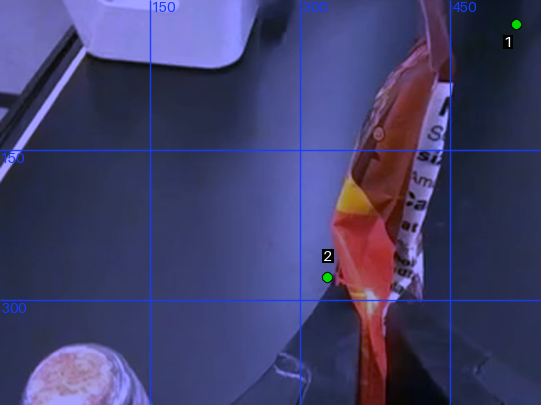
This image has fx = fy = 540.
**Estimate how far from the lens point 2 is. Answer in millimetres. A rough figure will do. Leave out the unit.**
296

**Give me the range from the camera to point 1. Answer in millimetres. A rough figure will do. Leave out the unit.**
458

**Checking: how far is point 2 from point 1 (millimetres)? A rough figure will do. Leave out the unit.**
312

